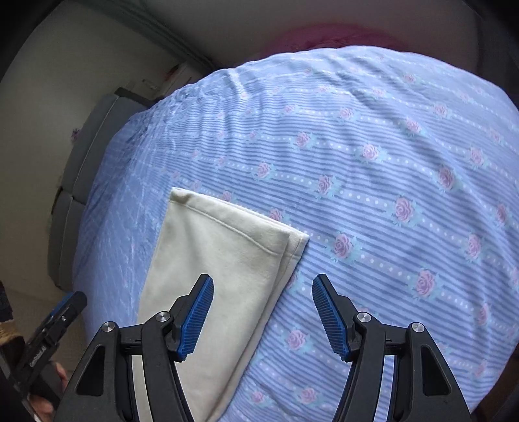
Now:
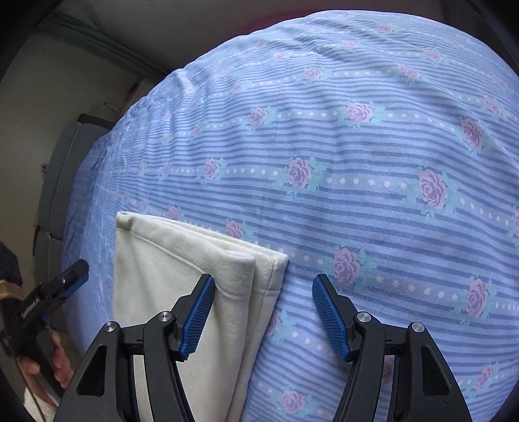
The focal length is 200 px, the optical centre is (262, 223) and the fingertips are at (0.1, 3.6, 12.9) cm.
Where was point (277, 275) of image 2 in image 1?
[301, 246]
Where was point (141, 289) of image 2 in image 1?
[187, 250]
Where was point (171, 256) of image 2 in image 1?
[224, 226]
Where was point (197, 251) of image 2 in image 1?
[248, 224]
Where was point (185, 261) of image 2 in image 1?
[236, 230]
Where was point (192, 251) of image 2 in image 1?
[243, 224]
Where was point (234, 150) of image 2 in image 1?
[282, 160]
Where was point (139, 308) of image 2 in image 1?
[180, 267]
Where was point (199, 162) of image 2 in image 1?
[253, 163]
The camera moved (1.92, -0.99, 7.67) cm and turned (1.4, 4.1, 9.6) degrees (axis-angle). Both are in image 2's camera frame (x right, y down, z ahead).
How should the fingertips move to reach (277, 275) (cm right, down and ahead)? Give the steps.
In image 1: (301, 246)
Lens distortion: small
With the camera's turn undone = (301, 246) rotated by (-1.4, -4.1, -9.6) degrees = (290, 245)
Shift in y = 245 - 275 = -30 px
Pixels from centre = 245 - 223 = 22 px
Depth = (focal length × move down - pixels from centre × move ahead) / shift = (200 × (-0.99) - 22 × 7.67) / (-30) = (-198 - 168.74) / (-30) = -366.74 / (-30) = 12.2 cm
Right of the camera = (x - centre x) × depth / focal length = (277 - 262) × 12.2 / 200 = 0.9 cm
Down from the camera = (y - centre y) × depth / focal length = (275 - 223) × 12.2 / 200 = 3.2 cm
From the fingertips = (right, down, depth) - fingertips = (0.9, 3.2, 12.2) - (0.1, 3.6, 12.9) = (0.8, -0.4, -0.7) cm
Is that point where the fingertips would close? yes
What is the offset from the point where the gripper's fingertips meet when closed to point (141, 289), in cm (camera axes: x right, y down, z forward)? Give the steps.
In image 1: (187, 250)
Lens distortion: too large to triangulate
Estimated depth ≈ 18.4 cm
Right of the camera ≈ -13.4 cm
Down from the camera ≈ 7.4 cm
From the fingertips = (right, down, depth) - fingertips = (-13.4, 7.4, 18.4) - (0.1, 3.6, 12.9) = (-13.5, 3.8, 5.5) cm
Is that point where the fingertips would close? no
